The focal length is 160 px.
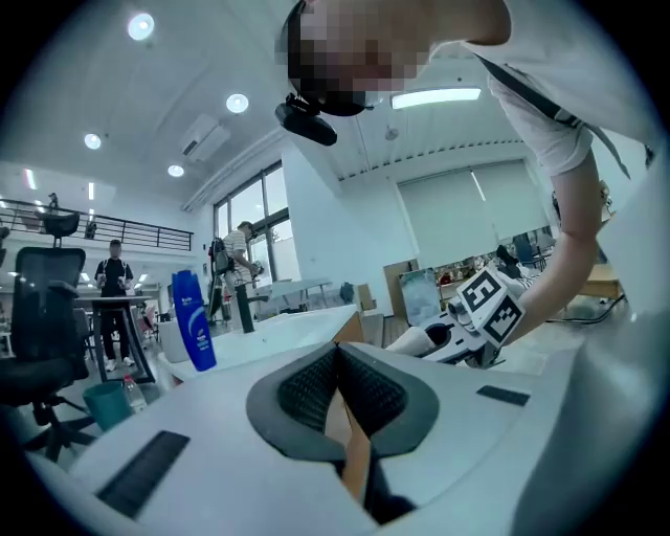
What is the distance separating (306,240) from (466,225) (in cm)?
388.1

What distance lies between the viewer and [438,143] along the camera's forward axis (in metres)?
2.89

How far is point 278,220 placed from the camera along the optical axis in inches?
157.57

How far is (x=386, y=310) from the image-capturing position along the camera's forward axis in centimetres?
328.8

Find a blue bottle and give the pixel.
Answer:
[192,320]

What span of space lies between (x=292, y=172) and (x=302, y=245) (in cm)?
198.4

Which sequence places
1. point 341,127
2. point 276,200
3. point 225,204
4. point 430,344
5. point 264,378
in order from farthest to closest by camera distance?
point 225,204 > point 276,200 > point 341,127 > point 430,344 > point 264,378

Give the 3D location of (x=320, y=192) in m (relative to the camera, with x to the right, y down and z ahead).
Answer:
(-0.392, -1.825, 3.616)

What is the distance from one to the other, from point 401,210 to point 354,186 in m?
1.26

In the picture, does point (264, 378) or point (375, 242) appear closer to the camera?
point (264, 378)

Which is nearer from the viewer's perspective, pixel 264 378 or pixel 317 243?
pixel 264 378

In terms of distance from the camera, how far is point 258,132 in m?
2.83

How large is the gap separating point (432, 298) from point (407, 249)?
1473 mm

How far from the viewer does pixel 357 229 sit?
11.462ft

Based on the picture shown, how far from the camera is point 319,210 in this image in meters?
3.62

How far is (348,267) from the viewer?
351.0 cm

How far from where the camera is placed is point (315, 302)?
10.663 ft

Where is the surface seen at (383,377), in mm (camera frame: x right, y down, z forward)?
(23, 54, 65)
